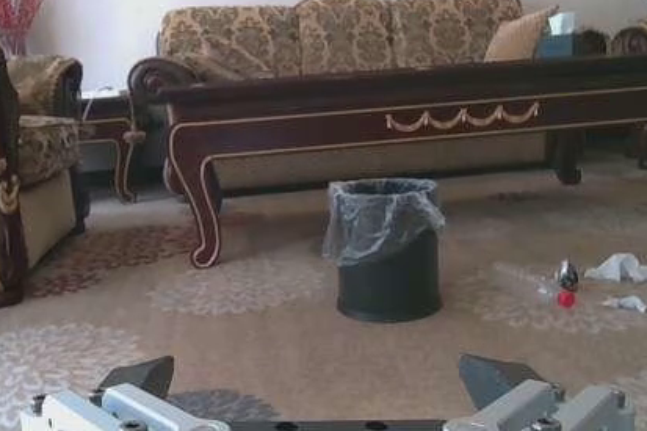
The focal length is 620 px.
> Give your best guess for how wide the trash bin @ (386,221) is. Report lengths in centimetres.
23.1
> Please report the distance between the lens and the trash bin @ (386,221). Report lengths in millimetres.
1192
